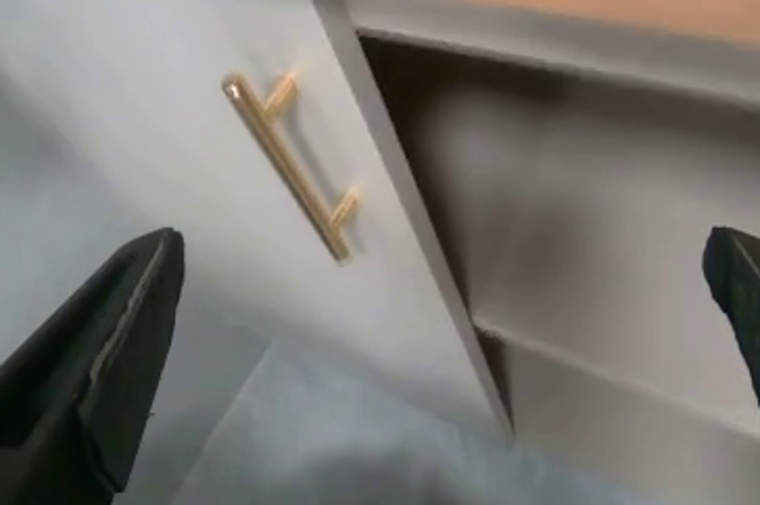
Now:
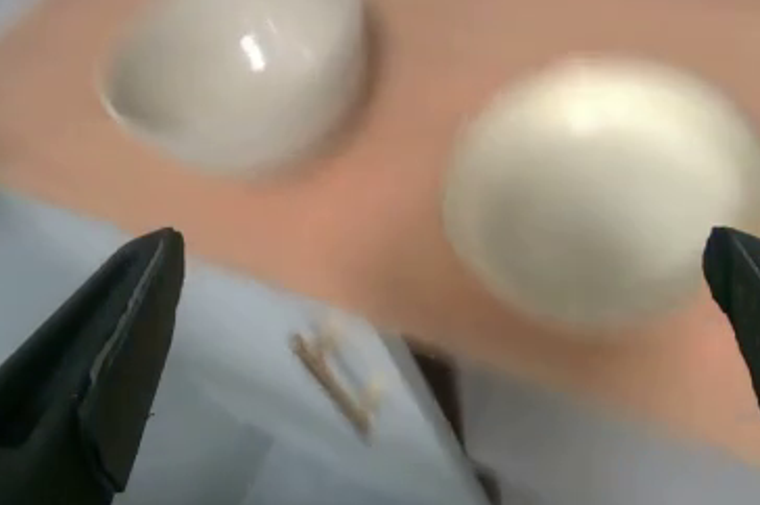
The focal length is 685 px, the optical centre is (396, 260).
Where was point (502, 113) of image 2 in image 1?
out of view
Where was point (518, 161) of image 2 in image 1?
out of view
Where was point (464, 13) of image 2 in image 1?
out of view
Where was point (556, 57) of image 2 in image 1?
out of view
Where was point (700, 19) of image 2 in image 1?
out of view
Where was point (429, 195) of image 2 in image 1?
out of view
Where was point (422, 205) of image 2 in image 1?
out of view
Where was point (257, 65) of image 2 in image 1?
out of view
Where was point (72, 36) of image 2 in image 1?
out of view
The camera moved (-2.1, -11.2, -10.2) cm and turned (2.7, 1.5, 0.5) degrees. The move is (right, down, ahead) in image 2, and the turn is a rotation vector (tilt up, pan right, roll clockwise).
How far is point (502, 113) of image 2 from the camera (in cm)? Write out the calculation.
Match in image 1: out of view, so can't triangulate
Depth by eye ≈ 36.0 cm
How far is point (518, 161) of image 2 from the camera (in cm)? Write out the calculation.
Match in image 1: out of view, so can't triangulate
Depth by eye ≈ 35.3 cm
